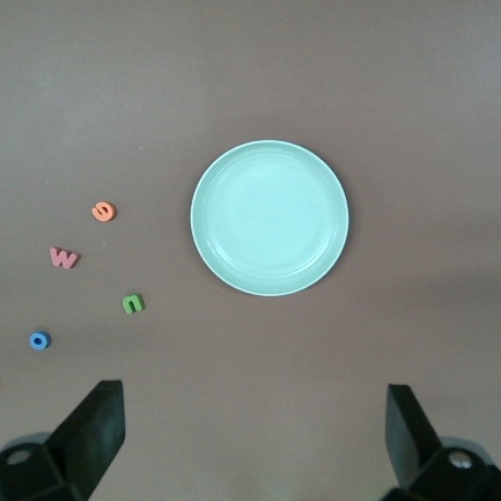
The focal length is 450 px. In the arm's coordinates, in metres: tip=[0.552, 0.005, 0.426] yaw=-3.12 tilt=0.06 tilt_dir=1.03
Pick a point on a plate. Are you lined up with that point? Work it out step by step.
Plate: at (269, 206)
Spot straight below the gripper: (288, 221)
Offset right in the picture ≈ -0.025 m
Offset up in the picture ≈ 0.021 m
Picture right, in the arm's axes = (cos(yaw), sin(yaw)) = (cos(-3.12), sin(-3.12)) = (-1.000, -0.022)
Picture up, in the arm's axes = (-sin(yaw), cos(yaw)) = (0.022, -1.000)
Move = offset right × picture right + offset up × picture up = -0.025 × (-1.000, -0.022) + 0.021 × (0.022, -1.000) = (0.025, -0.020) m
Goal = tip + move = (0.552, 0.005) + (0.025, -0.020) = (0.577, -0.015) m
Distance to move = √(0.025² + (-0.020)²) = 0.032 m
Lined up (within 0.02 m)? 0.032 ≥ 0.02, so no
